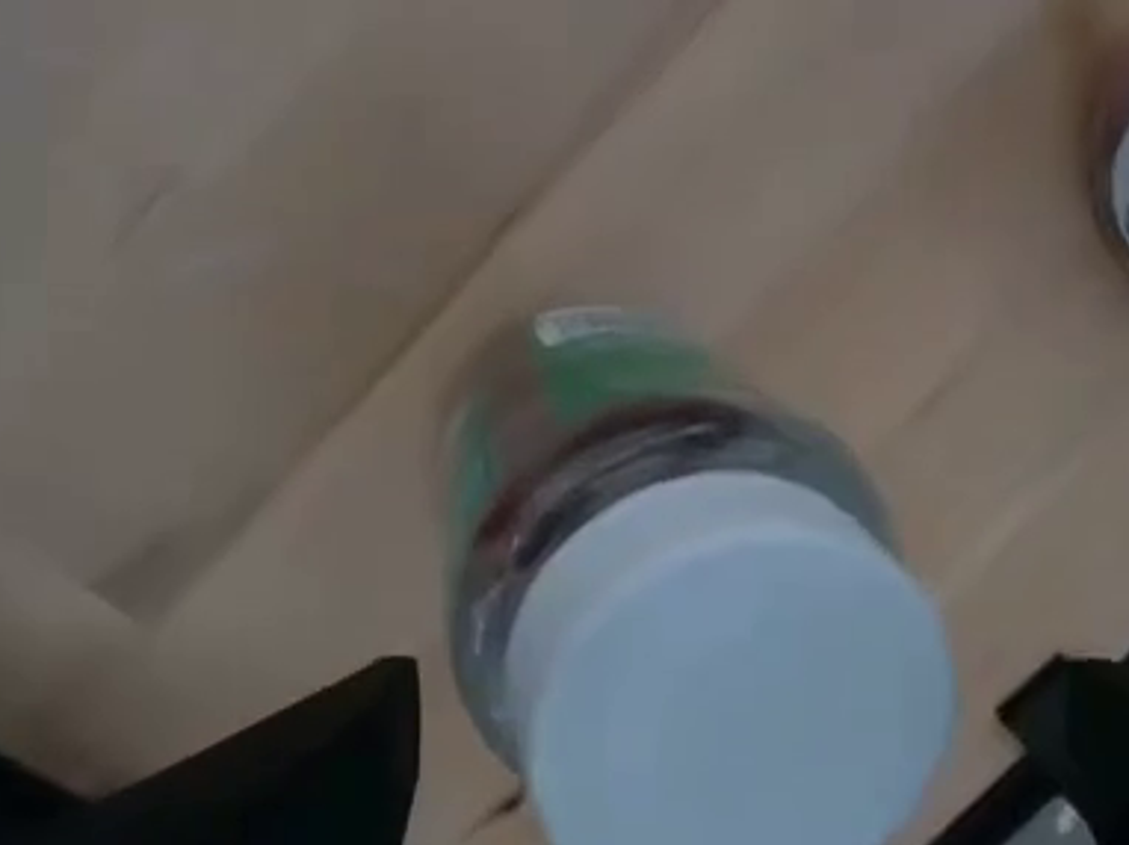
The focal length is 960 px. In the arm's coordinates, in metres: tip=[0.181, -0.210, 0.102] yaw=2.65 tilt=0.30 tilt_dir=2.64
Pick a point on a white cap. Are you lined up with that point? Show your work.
White cap: at (731, 683)
Going straight down, the gripper lands at: (757, 707)
Error right in the image ~ -0.003 m
Error up in the image ~ 0.003 m
Image right, in the arm's axes = (cos(yaw), sin(yaw)) = (cos(2.65), sin(2.65)) = (-0.882, 0.472)
Image up, in the arm's axes = (-sin(yaw), cos(yaw)) = (-0.472, -0.882)
Move = error right * image right + error up * image up = -0.003 * (-0.882, 0.472) + 0.003 * (-0.472, -0.882) = (0.001, -0.004) m
Target = tip + move = (0.181, -0.210) + (0.001, -0.004) = (0.182, -0.214) m
Length of the move = sqrt(0.001**2 + (-0.004)**2) = 0.004 m
Lined up (within 0.02 m)? 0.004 < 0.02, so yes
